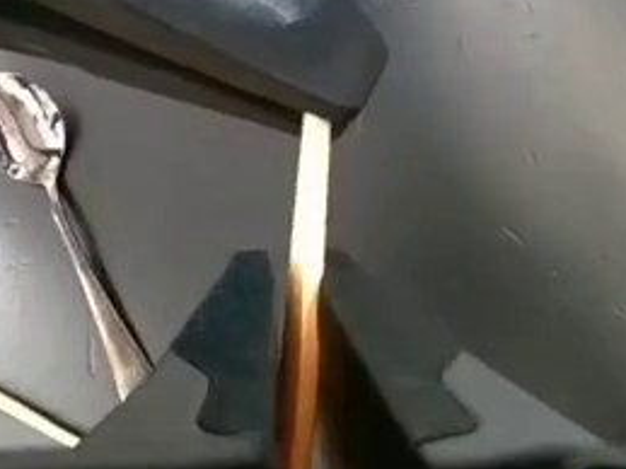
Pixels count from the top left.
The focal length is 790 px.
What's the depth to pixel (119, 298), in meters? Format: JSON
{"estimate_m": 0.300}
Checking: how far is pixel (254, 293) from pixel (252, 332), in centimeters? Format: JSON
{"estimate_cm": 1.0}
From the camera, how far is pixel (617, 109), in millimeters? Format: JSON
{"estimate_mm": 229}
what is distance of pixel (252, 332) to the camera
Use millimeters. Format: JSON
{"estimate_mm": 76}
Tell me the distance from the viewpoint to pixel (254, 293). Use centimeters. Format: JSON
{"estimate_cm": 8.6}
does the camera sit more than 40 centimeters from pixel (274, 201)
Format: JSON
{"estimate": false}
